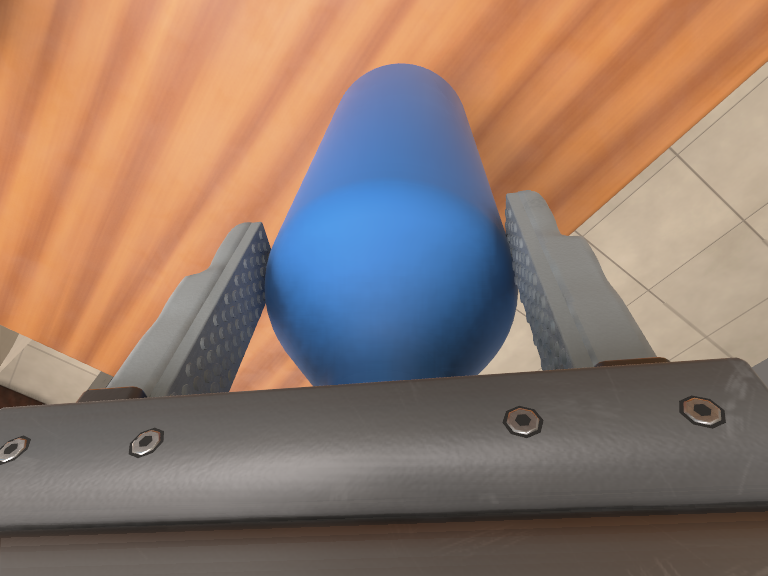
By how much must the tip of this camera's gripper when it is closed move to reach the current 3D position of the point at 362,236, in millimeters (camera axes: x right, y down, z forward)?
(-6, 4, -32)

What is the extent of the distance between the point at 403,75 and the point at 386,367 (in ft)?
0.585

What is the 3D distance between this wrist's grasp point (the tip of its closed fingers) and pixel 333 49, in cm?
27.7

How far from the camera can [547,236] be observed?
0.116 m

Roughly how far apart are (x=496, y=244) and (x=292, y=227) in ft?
0.186

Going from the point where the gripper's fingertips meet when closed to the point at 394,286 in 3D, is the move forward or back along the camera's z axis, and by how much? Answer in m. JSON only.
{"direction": "back", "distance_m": 0.037}

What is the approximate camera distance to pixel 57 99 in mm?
400

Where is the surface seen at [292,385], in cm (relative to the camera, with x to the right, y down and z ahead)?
(-11.5, 12.2, 59.1)

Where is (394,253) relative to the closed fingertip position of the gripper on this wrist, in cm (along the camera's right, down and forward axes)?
(0.2, 0.8, -3.5)

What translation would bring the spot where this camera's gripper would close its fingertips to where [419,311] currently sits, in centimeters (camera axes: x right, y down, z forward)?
(0.8, 2.3, -3.8)

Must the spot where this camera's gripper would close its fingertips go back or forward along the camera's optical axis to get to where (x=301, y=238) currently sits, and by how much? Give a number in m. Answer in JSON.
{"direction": "back", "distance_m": 0.025}

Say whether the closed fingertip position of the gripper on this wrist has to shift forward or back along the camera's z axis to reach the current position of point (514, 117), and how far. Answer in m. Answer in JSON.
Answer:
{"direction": "forward", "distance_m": 0.239}

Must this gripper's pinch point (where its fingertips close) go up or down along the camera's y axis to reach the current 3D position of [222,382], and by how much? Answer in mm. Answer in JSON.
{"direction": "down", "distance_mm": 40}

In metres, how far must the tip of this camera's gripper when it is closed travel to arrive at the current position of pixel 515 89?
0.287

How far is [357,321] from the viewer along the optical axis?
0.370ft

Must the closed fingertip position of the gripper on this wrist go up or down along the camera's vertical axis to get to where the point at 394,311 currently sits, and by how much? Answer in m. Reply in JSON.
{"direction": "down", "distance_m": 0.023}

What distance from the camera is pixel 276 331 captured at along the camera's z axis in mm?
143

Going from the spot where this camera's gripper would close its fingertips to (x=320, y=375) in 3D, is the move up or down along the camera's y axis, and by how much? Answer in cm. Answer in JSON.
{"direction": "down", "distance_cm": 3.9}

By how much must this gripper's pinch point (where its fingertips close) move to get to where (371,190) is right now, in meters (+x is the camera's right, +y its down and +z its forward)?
(-0.004, -0.009, -0.027)

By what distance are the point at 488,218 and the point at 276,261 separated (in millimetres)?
61
